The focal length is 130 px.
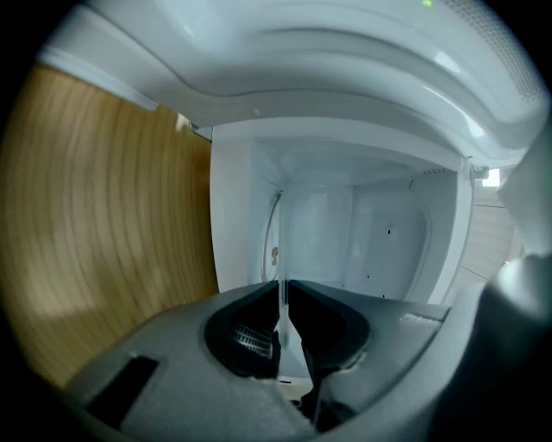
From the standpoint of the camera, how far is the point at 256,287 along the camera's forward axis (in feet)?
0.306

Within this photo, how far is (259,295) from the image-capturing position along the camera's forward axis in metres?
0.079

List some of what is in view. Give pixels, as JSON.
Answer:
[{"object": "glass turntable plate", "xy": [283, 296]}]
